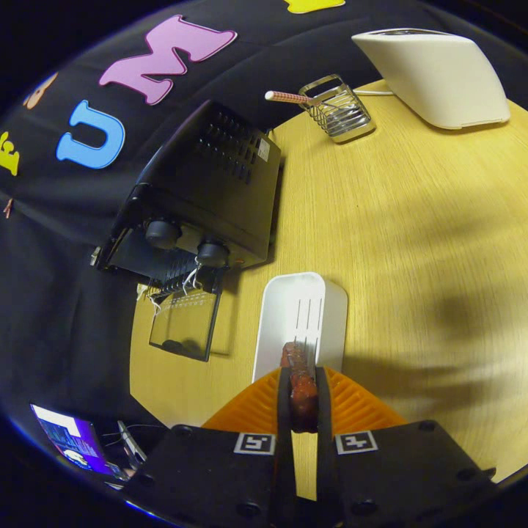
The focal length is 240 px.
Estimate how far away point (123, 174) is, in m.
0.628
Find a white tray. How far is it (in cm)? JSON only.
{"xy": [293, 312], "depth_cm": 24.4}
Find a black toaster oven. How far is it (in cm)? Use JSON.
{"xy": [205, 194], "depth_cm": 23.7}
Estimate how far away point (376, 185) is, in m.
0.252
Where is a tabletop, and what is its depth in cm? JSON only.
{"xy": [446, 242], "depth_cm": 18.0}
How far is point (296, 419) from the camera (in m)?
0.094
